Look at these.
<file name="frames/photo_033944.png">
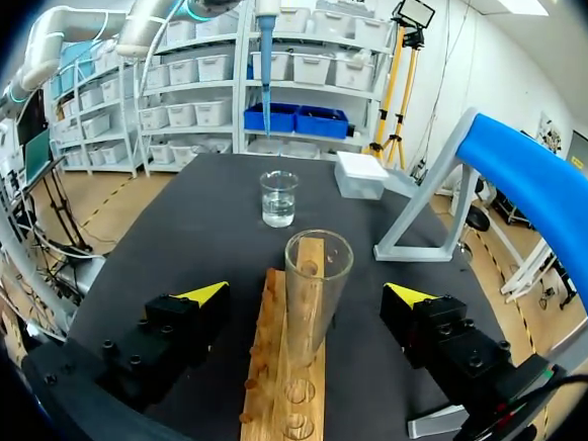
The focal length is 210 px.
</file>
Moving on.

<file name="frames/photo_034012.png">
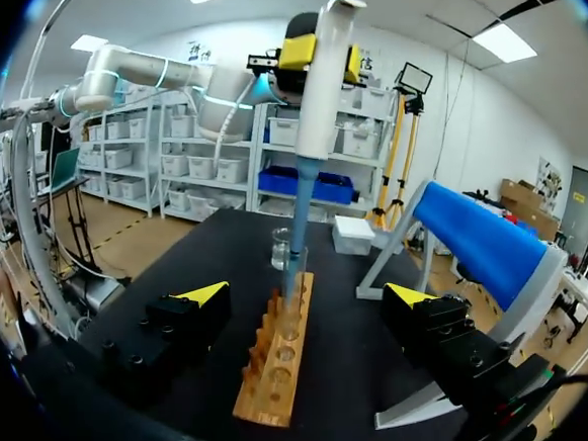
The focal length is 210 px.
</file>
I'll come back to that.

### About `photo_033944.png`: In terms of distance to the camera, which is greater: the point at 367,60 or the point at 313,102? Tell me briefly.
the point at 313,102

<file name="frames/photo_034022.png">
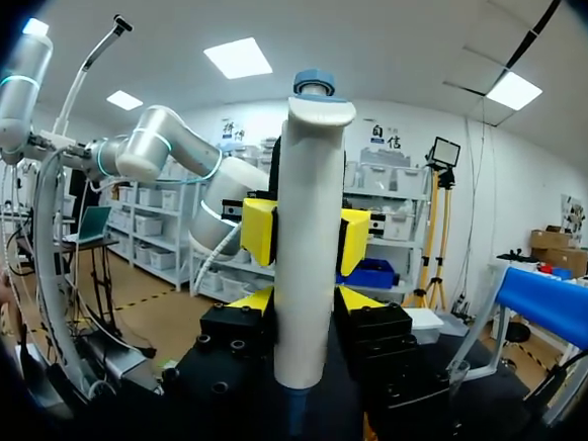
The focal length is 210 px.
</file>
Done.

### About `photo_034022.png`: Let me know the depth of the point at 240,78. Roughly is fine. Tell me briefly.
The depth is 83 in.

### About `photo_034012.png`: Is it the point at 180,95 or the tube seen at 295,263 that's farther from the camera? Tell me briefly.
That would be the point at 180,95.

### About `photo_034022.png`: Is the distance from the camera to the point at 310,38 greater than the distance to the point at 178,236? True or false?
false

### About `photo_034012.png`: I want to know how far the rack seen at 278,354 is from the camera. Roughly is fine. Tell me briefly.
It's 8 in away.

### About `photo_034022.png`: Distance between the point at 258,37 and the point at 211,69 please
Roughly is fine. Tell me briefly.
That's roughly 32 in.

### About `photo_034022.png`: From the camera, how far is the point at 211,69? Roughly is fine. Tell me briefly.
Estimated at 75 in.

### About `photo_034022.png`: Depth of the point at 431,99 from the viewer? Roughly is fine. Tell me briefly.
Estimated at 73 in.

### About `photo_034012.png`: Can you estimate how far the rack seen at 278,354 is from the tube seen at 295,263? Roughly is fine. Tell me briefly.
Looks like 5 in.

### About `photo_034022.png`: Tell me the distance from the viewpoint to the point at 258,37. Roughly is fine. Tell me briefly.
I'd estimate 55 in.

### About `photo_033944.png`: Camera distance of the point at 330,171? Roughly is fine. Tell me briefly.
Somewhere near 23 in.

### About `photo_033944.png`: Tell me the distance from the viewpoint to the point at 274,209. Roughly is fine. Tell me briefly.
Estimated at 14 in.

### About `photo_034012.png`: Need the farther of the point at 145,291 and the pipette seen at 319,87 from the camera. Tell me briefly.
The point at 145,291 sits farther back.

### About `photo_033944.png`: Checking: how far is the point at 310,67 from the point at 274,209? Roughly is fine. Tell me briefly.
approx 56 in

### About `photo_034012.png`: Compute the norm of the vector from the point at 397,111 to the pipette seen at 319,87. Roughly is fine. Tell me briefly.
Looks like 69 in.

